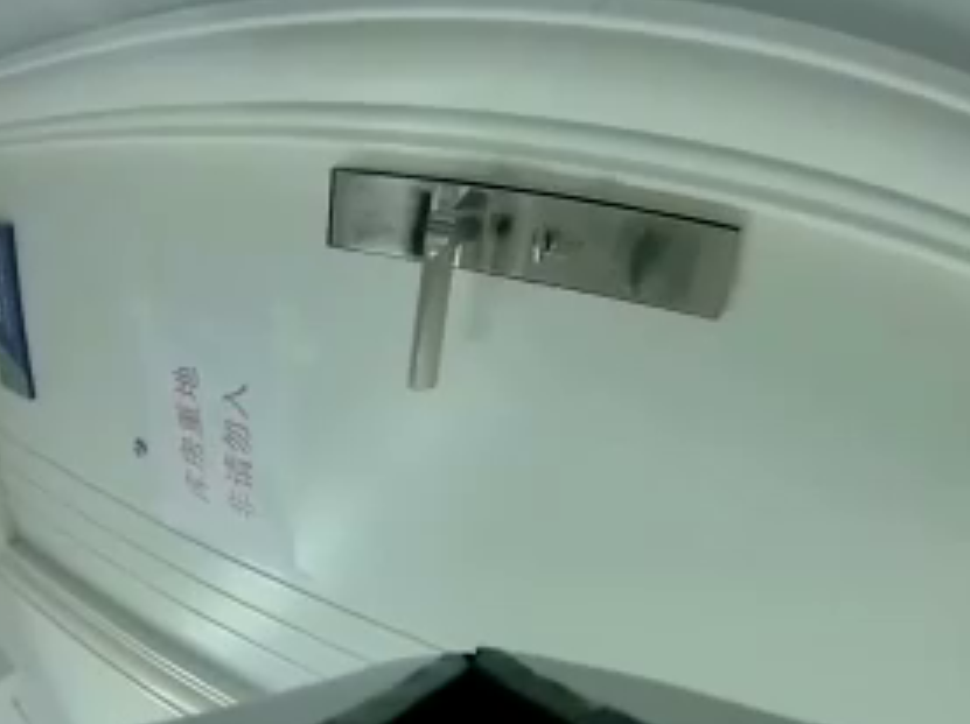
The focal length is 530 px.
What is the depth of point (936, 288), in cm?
32.5
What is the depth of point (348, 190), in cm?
45.2
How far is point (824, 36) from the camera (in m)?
0.259
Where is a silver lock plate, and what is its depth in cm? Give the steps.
Location: (541, 239)
Edge pixels: (524, 280), (540, 191)
Span in pixels = sqrt((540 - 524)^2 + (280 - 191)^2) = 90 px
Real span ≈ 7.3 cm
Distance = focal length * real span / span in pixels = 530 * 7.3 / 90 = 43.0 cm
